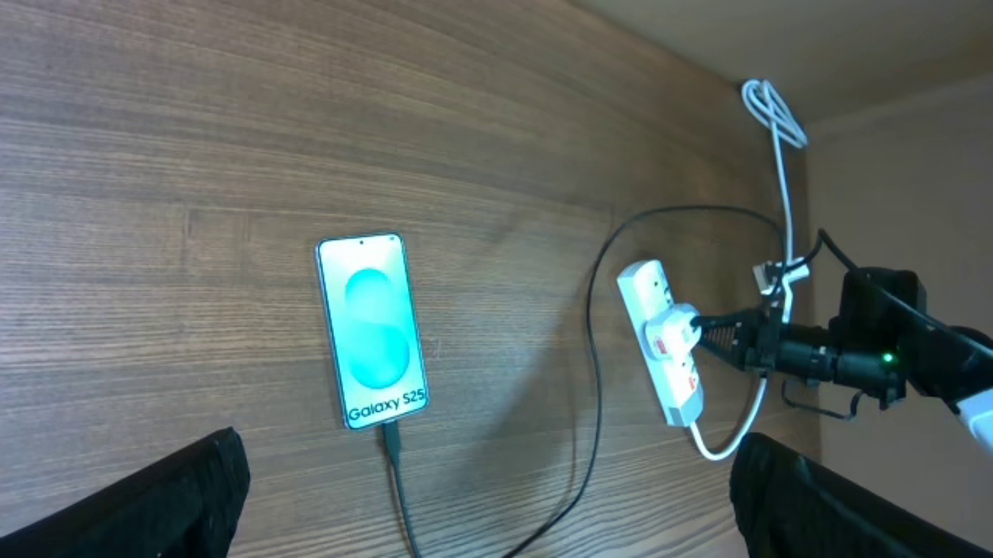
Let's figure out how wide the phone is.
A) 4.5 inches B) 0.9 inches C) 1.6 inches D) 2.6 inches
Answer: D) 2.6 inches
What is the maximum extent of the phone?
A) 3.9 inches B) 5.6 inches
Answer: B) 5.6 inches
